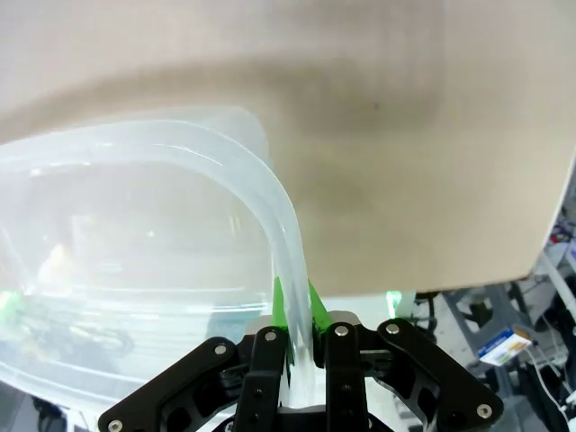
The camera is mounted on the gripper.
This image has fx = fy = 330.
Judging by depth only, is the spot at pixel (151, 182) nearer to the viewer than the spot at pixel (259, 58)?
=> nope
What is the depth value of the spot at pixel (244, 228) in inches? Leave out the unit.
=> 9
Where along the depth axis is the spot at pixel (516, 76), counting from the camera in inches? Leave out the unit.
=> 7
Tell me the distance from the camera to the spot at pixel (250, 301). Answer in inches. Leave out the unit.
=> 11
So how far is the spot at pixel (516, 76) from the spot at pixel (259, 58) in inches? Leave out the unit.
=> 7
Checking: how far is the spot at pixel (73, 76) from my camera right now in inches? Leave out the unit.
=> 7
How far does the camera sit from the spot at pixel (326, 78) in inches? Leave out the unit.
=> 7
